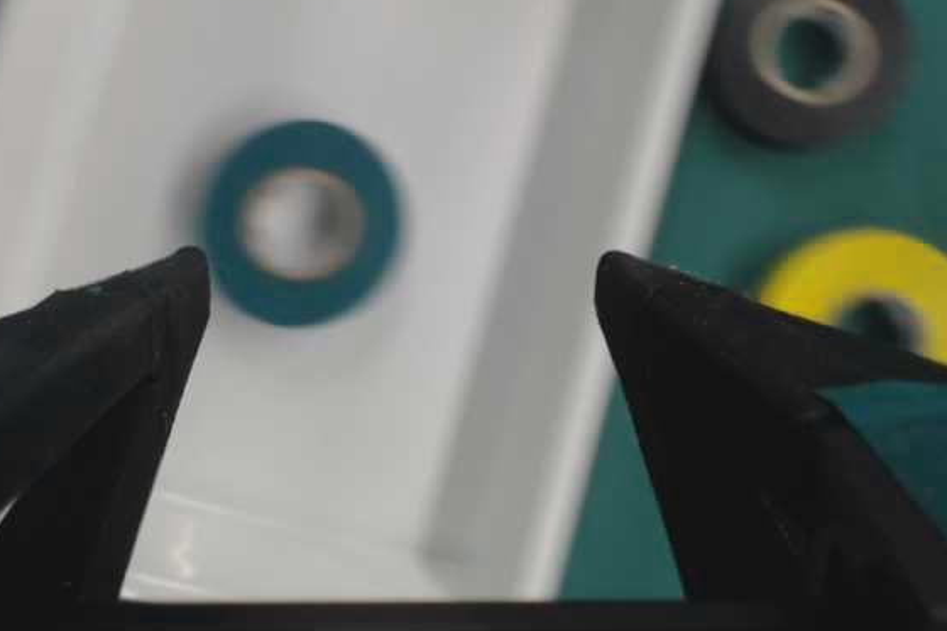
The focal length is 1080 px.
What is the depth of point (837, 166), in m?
0.38
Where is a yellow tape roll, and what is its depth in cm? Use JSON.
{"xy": [839, 269], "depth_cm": 36.3}
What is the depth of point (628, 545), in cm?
37.7
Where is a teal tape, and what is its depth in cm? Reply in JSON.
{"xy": [305, 142], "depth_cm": 36.6}
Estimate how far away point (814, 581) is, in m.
0.10
